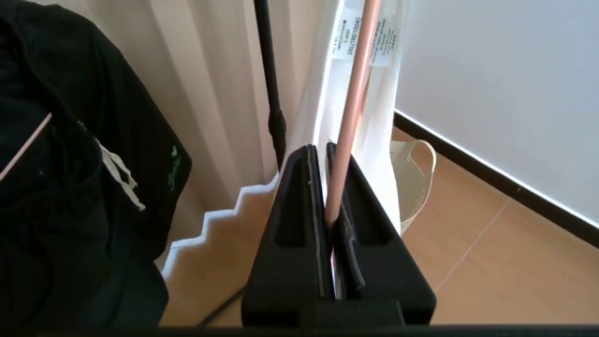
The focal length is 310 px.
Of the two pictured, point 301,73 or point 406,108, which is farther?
point 406,108

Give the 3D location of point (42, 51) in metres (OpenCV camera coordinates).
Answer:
(-0.302, -0.139, 0.361)

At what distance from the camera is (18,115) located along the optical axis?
1.132 feet

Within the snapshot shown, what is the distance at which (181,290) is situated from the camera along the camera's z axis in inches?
47.77

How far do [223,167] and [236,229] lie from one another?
330 mm

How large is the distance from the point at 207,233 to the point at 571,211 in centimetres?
150.2

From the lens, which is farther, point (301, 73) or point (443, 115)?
point (443, 115)

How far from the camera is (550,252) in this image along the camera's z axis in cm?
121.6

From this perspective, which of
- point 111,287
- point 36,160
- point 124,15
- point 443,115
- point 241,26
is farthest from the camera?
point 443,115

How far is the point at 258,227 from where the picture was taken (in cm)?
137.2

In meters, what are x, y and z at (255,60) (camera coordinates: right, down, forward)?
(-0.135, -0.342, 0.969)

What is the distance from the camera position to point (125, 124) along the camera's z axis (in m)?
0.48

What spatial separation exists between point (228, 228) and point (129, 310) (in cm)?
88.8

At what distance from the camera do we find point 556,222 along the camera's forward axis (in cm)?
126.9

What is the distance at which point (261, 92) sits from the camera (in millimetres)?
1072

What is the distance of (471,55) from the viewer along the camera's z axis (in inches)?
47.32

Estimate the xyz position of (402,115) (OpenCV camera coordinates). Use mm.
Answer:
(567, -286, 1654)

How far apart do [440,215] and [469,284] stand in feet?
1.00

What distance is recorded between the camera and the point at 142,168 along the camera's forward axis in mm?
536

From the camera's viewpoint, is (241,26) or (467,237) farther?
(467,237)

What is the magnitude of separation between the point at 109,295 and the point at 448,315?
1.10 metres

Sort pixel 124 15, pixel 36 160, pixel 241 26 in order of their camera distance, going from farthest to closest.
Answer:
pixel 241 26, pixel 124 15, pixel 36 160

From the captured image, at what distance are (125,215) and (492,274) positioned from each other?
128.4 cm
